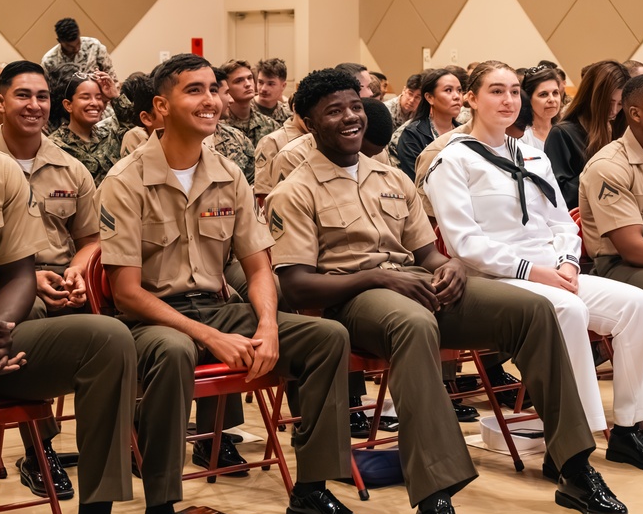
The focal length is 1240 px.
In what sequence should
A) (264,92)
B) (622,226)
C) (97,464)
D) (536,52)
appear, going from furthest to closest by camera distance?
(536,52)
(264,92)
(622,226)
(97,464)

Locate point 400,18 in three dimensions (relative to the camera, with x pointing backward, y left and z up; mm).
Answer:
(-15177, -968, 2923)

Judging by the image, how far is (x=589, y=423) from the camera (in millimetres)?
4306

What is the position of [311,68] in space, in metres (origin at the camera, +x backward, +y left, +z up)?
(-15.27, 0.12, 2.33)

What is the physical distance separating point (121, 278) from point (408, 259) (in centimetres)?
110

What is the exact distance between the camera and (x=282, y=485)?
175 inches

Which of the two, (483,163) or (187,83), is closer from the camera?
(187,83)

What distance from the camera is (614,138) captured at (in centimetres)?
600

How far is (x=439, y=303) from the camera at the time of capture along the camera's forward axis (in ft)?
13.7

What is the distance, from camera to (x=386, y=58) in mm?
15435

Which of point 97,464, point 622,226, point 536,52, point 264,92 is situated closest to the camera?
point 97,464

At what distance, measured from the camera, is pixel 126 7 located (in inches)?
602

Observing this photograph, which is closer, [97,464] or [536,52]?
[97,464]

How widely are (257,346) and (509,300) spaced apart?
908 mm

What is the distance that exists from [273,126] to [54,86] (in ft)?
6.52

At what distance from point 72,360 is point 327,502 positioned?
997 millimetres

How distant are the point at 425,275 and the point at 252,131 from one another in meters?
4.14

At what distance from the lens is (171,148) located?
404 cm

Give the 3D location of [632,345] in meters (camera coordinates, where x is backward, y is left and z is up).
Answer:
(-4.60, -1.14, -0.32)

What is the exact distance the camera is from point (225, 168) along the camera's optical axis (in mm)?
4138

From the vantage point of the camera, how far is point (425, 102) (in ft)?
22.6

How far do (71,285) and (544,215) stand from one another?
6.11 feet

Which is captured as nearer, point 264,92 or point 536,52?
point 264,92
